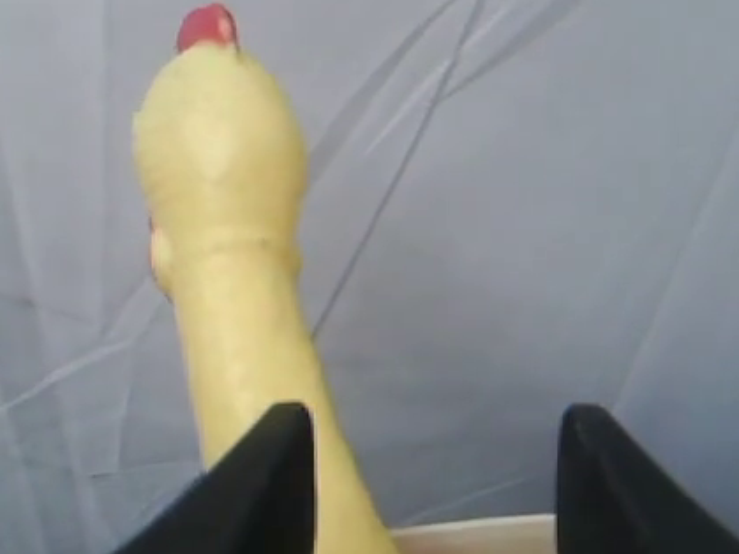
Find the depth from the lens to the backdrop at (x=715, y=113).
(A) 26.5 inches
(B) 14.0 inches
(B) 14.0 inches
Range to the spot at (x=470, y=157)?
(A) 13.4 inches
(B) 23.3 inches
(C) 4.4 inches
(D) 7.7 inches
(A) 13.4 inches
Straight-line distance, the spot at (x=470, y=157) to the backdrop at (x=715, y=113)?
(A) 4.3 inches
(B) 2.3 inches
(A) 4.3 inches
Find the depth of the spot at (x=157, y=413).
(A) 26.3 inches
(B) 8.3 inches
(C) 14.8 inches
(C) 14.8 inches
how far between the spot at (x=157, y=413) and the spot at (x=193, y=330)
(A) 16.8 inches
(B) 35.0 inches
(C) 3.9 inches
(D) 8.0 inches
(D) 8.0 inches
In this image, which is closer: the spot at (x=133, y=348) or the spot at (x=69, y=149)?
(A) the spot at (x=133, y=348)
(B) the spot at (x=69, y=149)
(B) the spot at (x=69, y=149)
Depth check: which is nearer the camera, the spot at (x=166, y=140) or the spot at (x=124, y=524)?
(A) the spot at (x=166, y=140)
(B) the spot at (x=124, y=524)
(A) the spot at (x=166, y=140)
